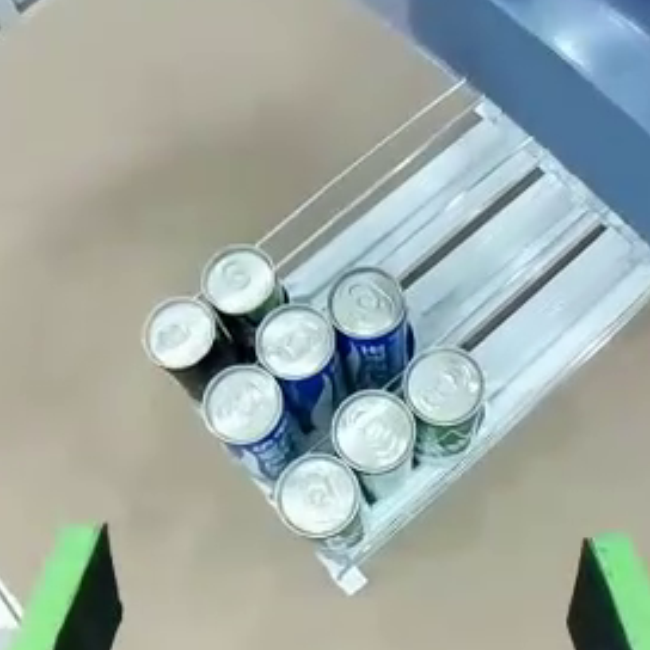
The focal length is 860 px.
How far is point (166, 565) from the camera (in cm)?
64.8
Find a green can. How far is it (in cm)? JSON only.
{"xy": [445, 383], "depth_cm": 53.2}
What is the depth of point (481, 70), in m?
0.480
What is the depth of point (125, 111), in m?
0.811
